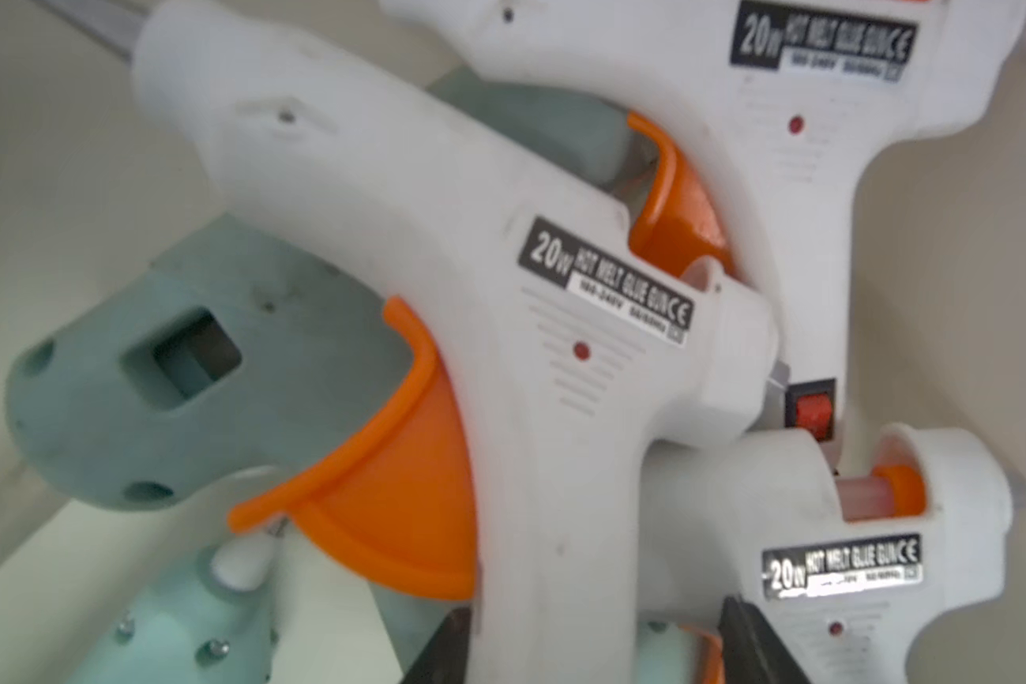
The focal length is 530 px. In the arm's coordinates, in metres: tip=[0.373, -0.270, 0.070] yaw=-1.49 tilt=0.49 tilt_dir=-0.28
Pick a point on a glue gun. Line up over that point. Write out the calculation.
Glue gun: pixel (598, 366)
Going straight down, the gripper lands at: (551, 520)
Gap right in the picture ≈ -0.002 m
Gap up in the picture ≈ 0.046 m
Picture right, in the arm's axes = (cos(yaw), sin(yaw)) = (cos(-1.49), sin(-1.49)) = (0.081, -0.997)
Picture up, in the arm's axes = (-sin(yaw), cos(yaw)) = (0.997, 0.081)
Move = gap right * picture right + gap up * picture up = -0.002 * (0.081, -0.997) + 0.046 * (0.997, 0.081) = (0.046, 0.006) m
New position = tip + move = (0.373, -0.270) + (0.046, 0.006) = (0.419, -0.264) m
Distance to move = sqrt(0.046^2 + 0.006^2) = 0.046 m
Lined up already (within 0.02 m)? 0.046 >= 0.02, so no
